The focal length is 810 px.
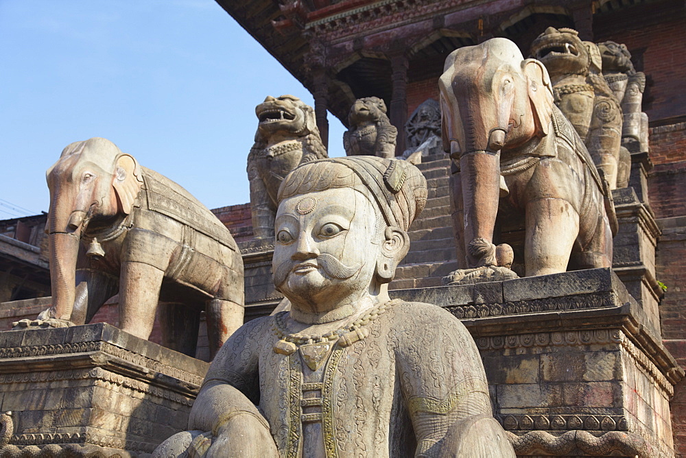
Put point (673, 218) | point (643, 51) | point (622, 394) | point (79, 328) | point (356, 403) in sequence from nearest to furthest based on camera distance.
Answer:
1. point (356, 403)
2. point (622, 394)
3. point (79, 328)
4. point (673, 218)
5. point (643, 51)

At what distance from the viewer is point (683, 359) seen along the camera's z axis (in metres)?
6.89

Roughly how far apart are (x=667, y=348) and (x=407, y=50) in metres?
14.7

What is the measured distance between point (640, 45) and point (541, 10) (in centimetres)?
292

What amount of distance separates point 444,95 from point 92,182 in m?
2.79

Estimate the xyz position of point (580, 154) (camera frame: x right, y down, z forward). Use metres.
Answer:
(1.72, -0.54, 5.87)

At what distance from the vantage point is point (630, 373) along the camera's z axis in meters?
4.43

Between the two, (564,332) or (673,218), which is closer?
(564,332)

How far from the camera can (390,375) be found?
134 inches

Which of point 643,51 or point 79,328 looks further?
point 643,51

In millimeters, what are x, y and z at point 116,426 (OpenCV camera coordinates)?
(-1551, 1354, 5566)

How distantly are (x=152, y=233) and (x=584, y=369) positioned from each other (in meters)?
3.55

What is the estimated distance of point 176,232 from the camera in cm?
661

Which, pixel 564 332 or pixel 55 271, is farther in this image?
pixel 55 271

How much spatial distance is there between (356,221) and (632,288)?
4.36 m

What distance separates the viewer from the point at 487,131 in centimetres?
537

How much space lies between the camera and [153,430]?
5.74 metres

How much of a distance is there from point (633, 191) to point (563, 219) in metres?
3.12

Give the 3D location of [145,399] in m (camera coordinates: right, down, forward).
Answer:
(-1.43, 1.23, 5.89)

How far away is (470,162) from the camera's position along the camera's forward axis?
17.5 ft

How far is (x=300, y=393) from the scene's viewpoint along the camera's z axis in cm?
348

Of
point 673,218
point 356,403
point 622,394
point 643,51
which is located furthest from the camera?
point 643,51

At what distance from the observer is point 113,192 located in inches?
251
